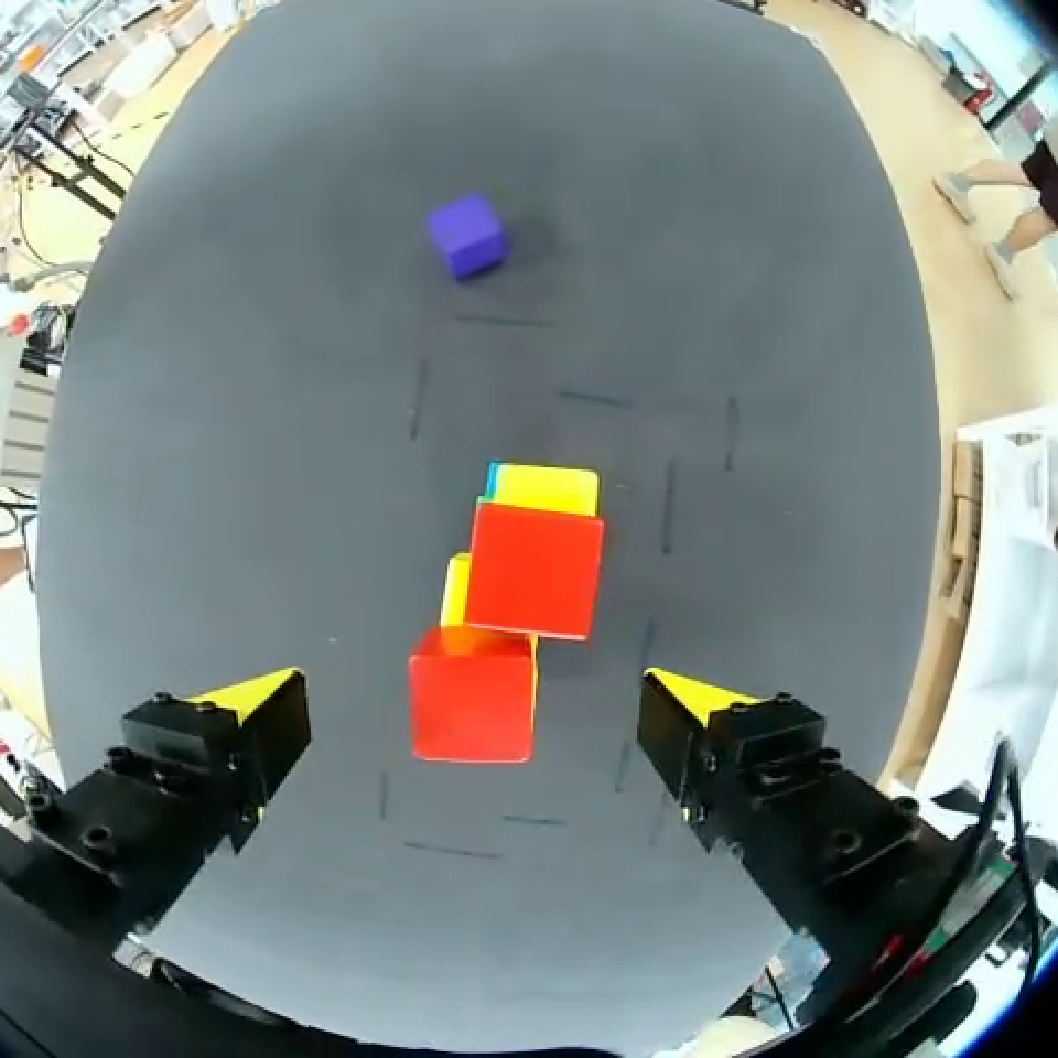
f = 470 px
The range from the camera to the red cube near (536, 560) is 0.107 m.
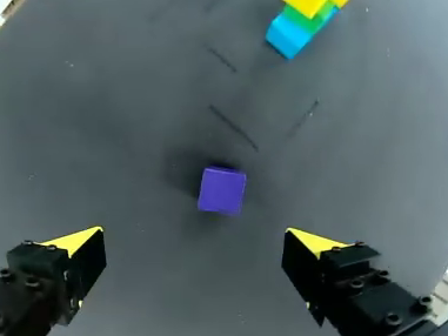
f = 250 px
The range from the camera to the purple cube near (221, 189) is 0.171 m.
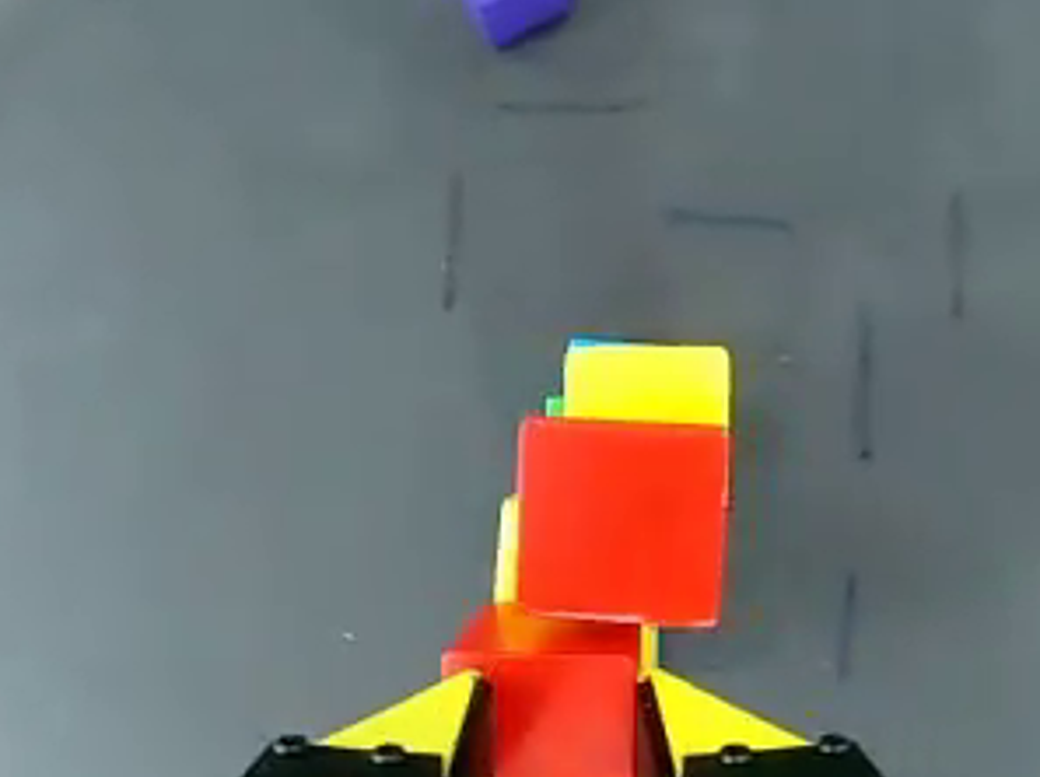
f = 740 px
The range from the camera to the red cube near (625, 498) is 0.107 m.
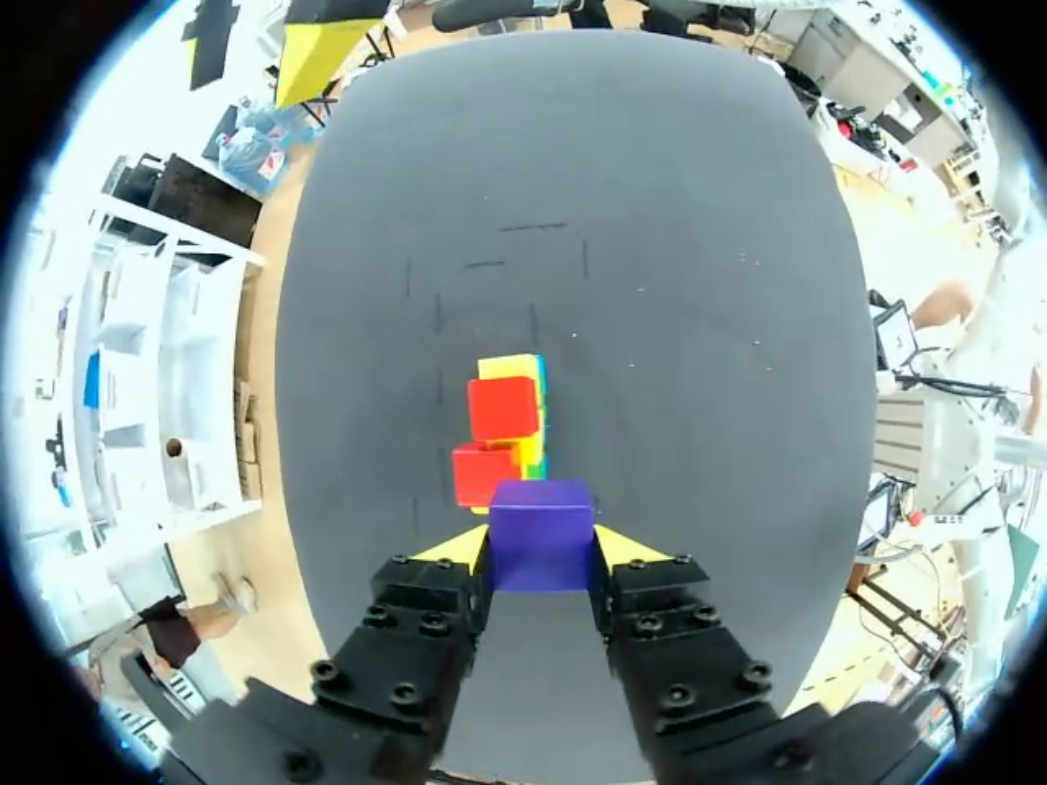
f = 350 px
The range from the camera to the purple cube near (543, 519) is 0.097 m.
